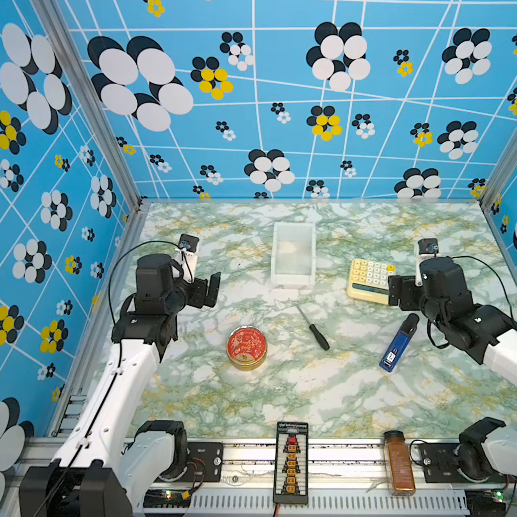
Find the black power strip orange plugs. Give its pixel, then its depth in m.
(291, 486), 0.705 m
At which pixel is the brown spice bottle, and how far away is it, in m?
(399, 466), 0.709 m
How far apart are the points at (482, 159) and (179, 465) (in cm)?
113.2
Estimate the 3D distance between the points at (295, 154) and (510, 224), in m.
0.707
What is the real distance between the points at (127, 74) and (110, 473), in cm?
88.6
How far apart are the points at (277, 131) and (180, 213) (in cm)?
41.7
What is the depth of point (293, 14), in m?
0.835
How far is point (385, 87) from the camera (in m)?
0.972
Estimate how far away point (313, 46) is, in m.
0.891
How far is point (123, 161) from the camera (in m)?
1.136
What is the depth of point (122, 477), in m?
0.498
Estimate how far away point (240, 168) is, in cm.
117.6
